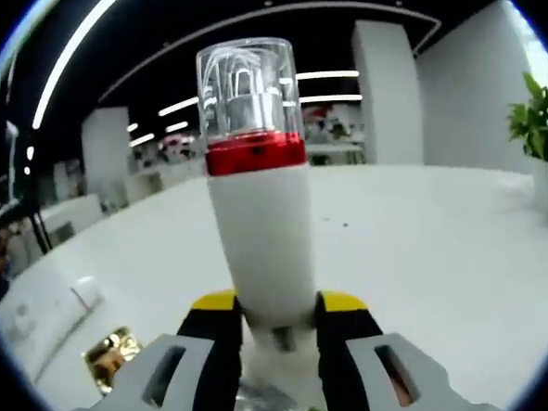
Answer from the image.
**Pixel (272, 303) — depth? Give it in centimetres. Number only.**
7.8

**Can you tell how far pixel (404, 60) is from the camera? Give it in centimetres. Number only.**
159.4

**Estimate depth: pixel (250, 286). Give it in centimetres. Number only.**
7.7

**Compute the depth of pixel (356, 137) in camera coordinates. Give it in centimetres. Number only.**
402.6

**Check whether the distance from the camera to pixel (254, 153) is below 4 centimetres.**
No

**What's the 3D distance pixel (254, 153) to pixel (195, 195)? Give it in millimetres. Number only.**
587

